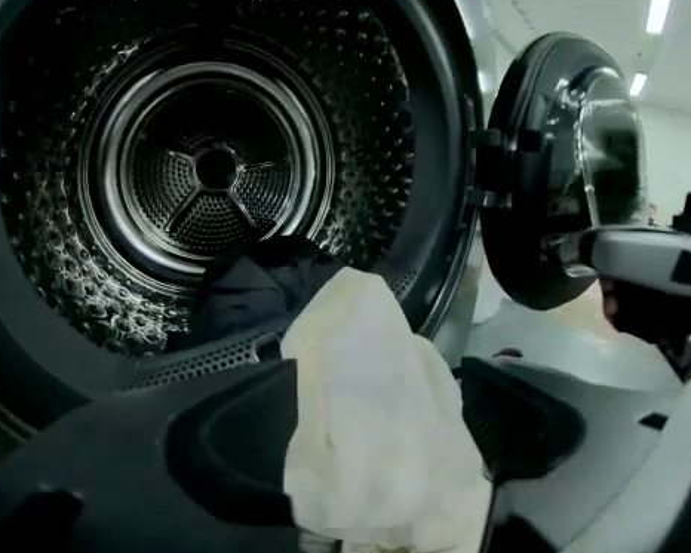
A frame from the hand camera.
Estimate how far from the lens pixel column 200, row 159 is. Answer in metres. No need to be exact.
Around 0.43 metres.
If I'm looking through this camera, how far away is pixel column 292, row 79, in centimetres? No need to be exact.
Around 43 centimetres.
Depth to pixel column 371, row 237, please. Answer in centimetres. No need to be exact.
Around 47 centimetres.
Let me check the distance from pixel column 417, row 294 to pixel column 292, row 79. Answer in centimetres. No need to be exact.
Around 57 centimetres.
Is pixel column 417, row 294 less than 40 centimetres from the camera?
Yep.
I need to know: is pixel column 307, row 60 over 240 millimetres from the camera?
Yep.
